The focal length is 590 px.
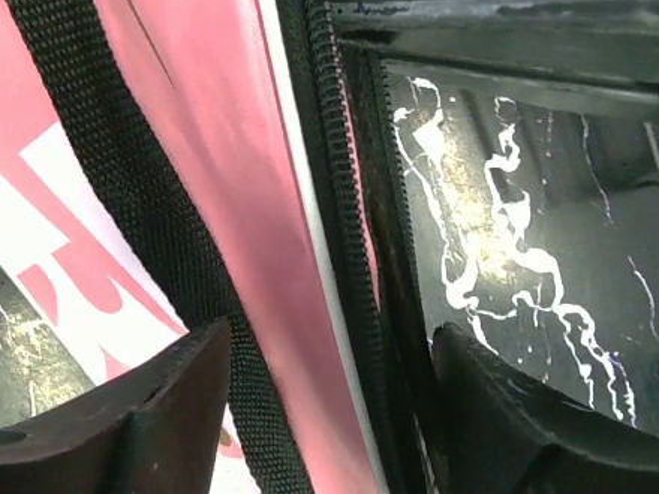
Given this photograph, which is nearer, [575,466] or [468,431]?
[575,466]

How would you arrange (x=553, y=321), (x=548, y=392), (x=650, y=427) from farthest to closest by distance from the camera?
1. (x=650, y=427)
2. (x=553, y=321)
3. (x=548, y=392)

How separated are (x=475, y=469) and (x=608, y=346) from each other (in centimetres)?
25.5

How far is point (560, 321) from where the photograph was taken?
312mm

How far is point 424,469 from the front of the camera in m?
0.135

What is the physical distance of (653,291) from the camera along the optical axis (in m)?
0.328

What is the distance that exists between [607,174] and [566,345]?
0.312ft

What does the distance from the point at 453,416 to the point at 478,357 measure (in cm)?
1.7

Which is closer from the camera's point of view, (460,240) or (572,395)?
(460,240)

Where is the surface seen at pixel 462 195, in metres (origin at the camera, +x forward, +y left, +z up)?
(0.290, -0.066, 0.026)

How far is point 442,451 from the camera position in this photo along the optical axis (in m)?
0.133

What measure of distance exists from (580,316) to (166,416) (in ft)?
0.906

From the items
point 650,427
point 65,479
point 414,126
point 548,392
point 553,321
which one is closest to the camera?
point 65,479

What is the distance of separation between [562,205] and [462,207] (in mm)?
59

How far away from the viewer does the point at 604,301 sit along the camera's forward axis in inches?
12.58

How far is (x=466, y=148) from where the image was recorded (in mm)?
289

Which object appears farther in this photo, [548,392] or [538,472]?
[548,392]

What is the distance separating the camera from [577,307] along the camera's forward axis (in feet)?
1.032

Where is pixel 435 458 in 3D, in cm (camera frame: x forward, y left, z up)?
(13.6, -2.5, -5.0)

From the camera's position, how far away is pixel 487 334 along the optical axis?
30.1cm

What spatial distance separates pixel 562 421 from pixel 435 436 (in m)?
0.057

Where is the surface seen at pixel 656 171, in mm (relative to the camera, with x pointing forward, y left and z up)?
(322, -183, 42)

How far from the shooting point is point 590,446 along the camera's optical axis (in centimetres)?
7.2
